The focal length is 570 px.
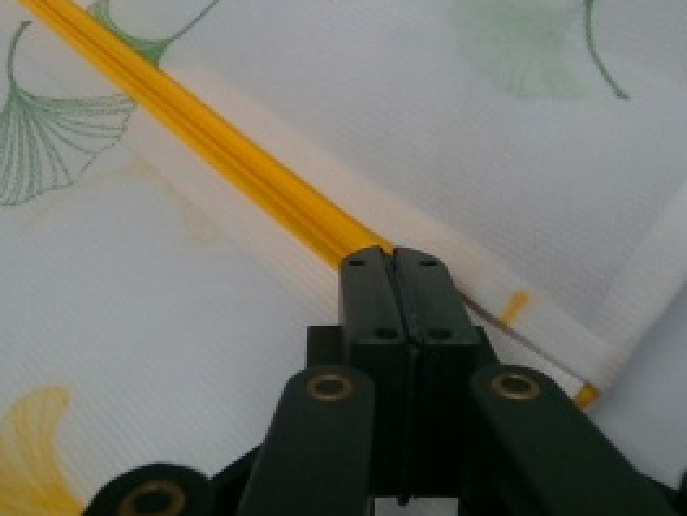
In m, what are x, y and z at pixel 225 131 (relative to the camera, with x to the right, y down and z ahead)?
(-0.031, -0.033, 0.146)

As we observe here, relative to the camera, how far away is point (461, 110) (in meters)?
0.13

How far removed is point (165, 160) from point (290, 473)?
109 mm

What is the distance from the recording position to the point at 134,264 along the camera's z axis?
0.447 ft

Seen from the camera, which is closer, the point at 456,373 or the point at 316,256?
the point at 456,373

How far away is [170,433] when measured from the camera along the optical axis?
9.6 centimetres

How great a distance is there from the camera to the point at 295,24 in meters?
0.15

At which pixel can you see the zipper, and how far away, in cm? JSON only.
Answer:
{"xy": [167, 105], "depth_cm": 15.1}

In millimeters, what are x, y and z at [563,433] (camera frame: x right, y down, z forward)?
(24, 19, 61)

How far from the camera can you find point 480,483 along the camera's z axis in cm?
6.9

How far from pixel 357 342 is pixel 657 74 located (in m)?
0.10

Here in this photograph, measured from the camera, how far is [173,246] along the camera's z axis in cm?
13.7

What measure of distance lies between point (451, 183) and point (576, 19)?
4.9cm

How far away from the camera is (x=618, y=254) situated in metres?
0.12

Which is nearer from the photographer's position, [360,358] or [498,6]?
[360,358]

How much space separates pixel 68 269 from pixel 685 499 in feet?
0.43

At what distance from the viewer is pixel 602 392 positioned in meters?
0.10

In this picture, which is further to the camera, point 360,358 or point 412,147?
point 412,147
